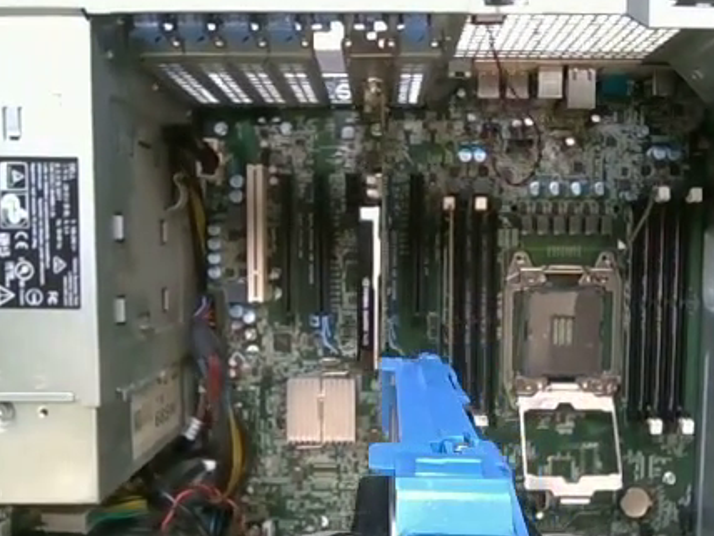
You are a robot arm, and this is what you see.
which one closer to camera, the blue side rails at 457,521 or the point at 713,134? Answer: Looking at the blue side rails at 457,521 and the point at 713,134, what sits nearer the lens is the blue side rails at 457,521.
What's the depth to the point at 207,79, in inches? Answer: The distance from the camera to the point at 207,79 is 14.5 in.
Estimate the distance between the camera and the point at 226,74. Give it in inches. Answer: Measured from the camera, the point at 226,74 is 14.0 in away.
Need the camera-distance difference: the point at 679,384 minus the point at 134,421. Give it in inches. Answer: From the viewpoint, the point at 679,384 is farther than the point at 134,421 by approximately 3.6 in.
